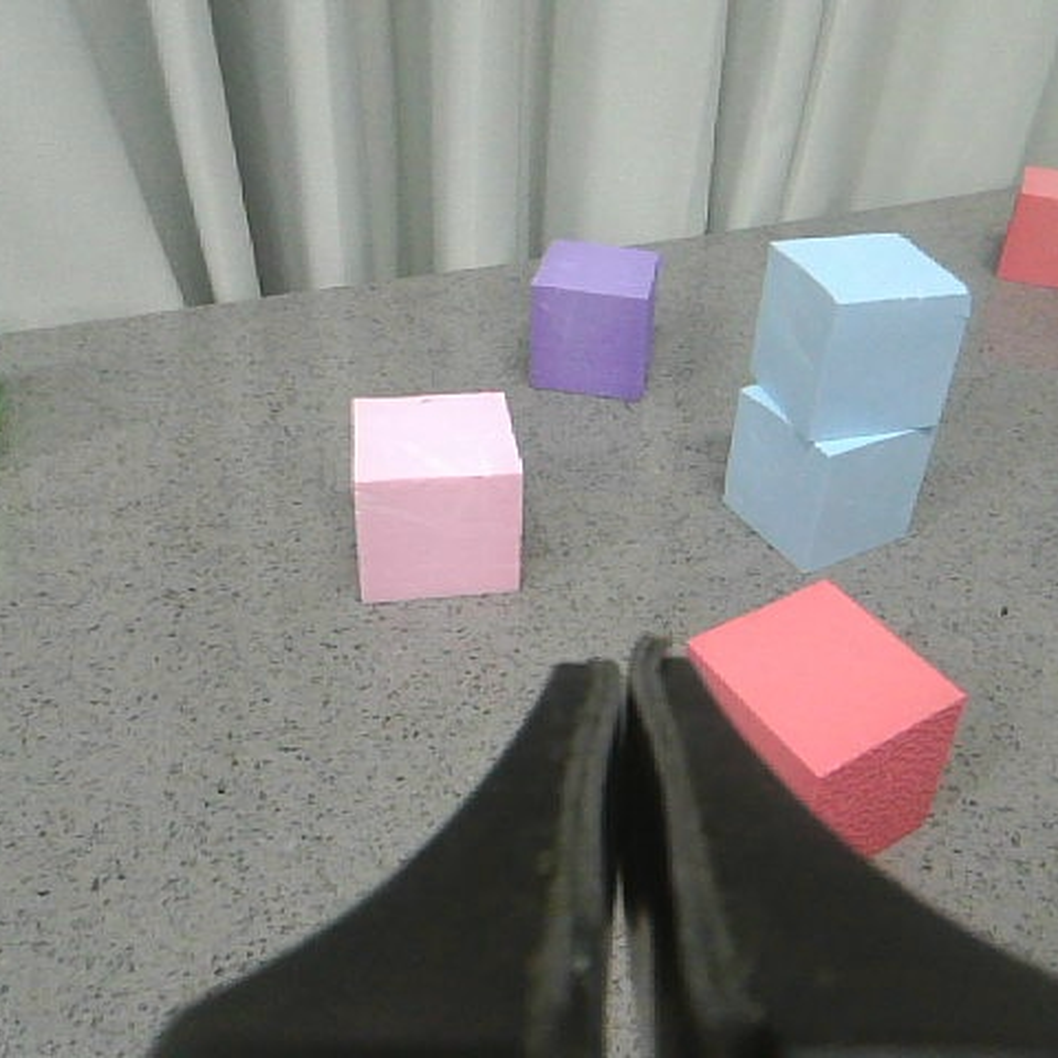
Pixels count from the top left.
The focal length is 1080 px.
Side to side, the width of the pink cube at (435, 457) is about 6.1 centimetres.
